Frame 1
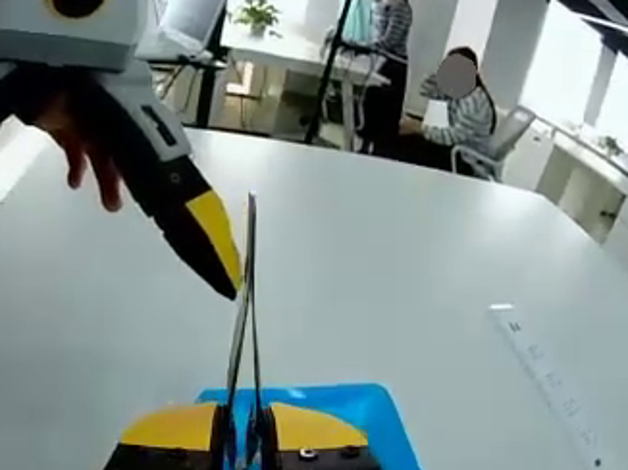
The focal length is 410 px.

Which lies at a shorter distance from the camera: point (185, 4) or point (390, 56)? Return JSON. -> {"answer": "point (185, 4)"}
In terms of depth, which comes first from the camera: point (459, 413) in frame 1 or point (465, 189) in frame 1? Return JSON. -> {"answer": "point (459, 413) in frame 1"}
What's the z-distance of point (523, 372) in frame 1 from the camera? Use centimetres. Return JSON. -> {"answer_cm": 37.8}
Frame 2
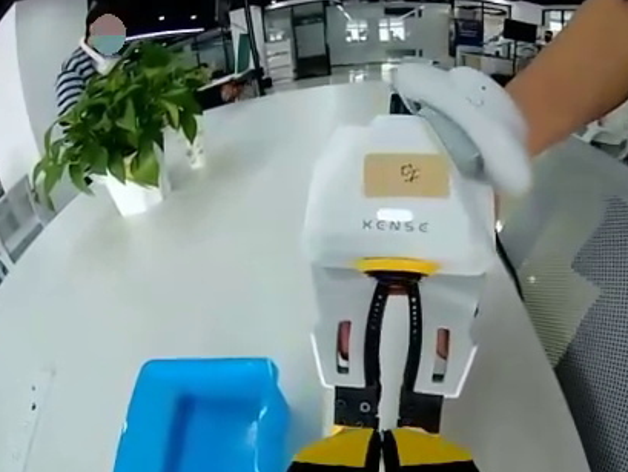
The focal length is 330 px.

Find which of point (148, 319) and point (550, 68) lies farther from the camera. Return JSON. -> {"answer": "point (148, 319)"}
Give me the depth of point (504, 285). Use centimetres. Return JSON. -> {"answer_cm": 28.8}
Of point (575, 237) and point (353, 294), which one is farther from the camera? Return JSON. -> {"answer": "point (575, 237)"}
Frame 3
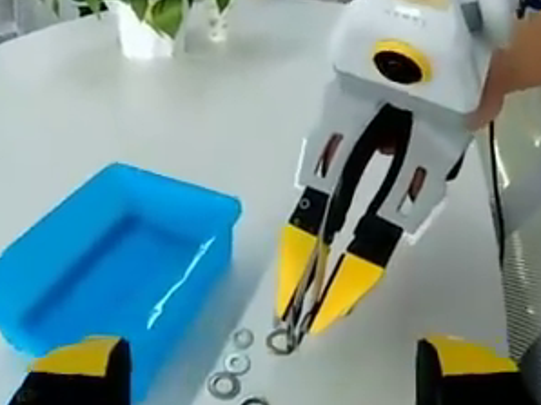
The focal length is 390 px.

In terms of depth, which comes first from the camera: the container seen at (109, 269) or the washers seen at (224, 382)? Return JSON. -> {"answer": "washers"}
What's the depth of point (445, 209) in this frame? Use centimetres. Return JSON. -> {"answer_cm": 36.5}
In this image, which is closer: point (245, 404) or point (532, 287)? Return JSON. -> {"answer": "point (245, 404)"}
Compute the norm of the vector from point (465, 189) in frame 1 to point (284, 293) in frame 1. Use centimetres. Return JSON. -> {"answer_cm": 59.0}
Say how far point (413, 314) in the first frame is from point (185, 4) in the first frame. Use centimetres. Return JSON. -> {"answer_cm": 80.9}
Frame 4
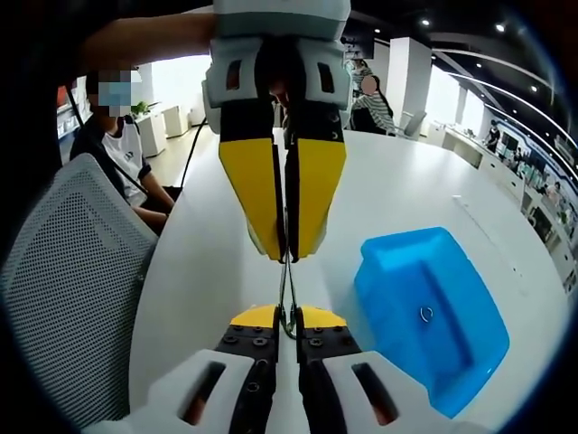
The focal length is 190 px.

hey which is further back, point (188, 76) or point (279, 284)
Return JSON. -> {"answer": "point (188, 76)"}
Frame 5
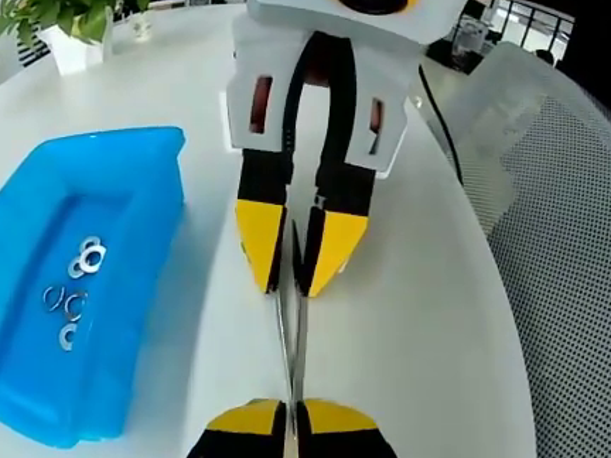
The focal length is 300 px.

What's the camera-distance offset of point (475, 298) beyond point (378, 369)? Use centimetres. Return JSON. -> {"answer_cm": 3.6}
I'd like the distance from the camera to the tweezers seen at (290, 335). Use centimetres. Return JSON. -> {"answer_cm": 13.7}
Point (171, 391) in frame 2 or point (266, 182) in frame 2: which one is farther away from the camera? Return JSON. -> {"answer": "point (266, 182) in frame 2"}
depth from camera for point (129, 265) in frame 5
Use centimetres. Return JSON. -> {"answer_cm": 11.1}
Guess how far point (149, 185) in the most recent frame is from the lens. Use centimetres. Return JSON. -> {"answer_cm": 12.3}
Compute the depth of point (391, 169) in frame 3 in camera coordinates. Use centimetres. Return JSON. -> {"answer_cm": 19.3}
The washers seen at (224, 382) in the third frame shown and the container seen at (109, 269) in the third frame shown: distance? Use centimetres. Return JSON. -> {"answer_cm": 12.4}
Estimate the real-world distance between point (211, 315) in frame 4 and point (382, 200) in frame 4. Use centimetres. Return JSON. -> {"answer_cm": 29.3}
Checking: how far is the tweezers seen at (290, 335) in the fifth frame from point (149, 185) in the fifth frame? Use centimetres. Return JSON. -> {"answer_cm": 9.8}
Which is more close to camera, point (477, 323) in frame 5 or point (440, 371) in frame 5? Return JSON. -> {"answer": "point (440, 371) in frame 5"}
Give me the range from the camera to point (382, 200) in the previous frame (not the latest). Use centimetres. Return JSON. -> {"answer_cm": 29.2}
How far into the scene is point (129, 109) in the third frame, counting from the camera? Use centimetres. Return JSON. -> {"answer_cm": 49.9}
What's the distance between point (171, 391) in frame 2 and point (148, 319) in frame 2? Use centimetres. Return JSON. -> {"answer_cm": 14.1}
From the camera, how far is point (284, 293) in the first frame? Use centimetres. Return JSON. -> {"answer_cm": 38.5}
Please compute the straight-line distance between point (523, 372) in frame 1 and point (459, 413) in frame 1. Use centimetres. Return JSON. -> {"answer_cm": 11.8}
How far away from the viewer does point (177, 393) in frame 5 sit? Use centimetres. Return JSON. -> {"answer_cm": 10.9}
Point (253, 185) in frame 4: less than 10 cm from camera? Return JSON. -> {"answer": true}
